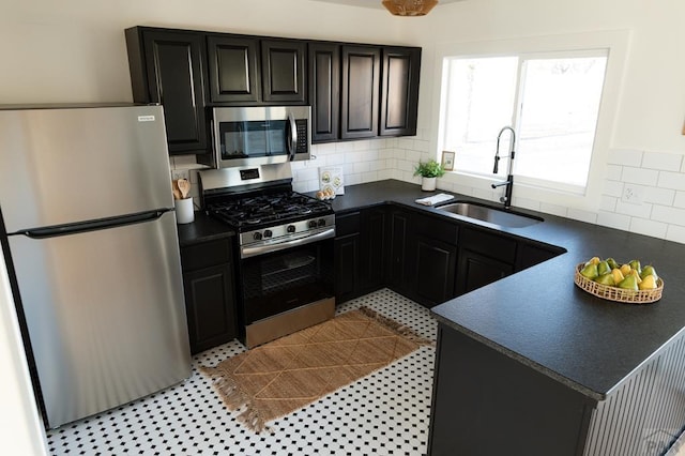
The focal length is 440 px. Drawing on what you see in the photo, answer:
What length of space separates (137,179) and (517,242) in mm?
2290

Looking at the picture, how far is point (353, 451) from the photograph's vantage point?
2.29 m

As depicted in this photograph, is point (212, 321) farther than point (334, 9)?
No

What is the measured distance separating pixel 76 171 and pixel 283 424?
1696mm

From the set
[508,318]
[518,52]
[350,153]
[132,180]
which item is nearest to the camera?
[508,318]

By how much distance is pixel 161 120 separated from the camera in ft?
7.71

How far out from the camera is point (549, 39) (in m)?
3.08

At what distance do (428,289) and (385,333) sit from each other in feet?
1.76

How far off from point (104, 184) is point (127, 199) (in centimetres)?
14

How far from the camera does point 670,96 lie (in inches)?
103

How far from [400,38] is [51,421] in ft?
12.7

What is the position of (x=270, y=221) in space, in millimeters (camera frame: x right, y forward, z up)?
(-489, 3006, 47)

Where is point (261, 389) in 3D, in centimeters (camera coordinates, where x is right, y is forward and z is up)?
(-50, 275, -100)

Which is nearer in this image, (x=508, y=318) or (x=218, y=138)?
(x=508, y=318)

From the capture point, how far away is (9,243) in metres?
2.07

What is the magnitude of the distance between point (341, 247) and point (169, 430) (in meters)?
1.76

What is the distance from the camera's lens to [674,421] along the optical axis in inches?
87.0

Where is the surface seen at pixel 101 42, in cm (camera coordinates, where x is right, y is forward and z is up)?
(-150, 277, 116)

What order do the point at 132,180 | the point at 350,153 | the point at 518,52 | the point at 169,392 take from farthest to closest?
the point at 350,153 > the point at 518,52 > the point at 169,392 > the point at 132,180

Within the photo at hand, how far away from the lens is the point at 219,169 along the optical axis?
330cm

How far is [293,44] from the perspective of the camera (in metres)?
3.21

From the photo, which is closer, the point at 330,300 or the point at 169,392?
the point at 169,392

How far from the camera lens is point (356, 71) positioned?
11.9ft
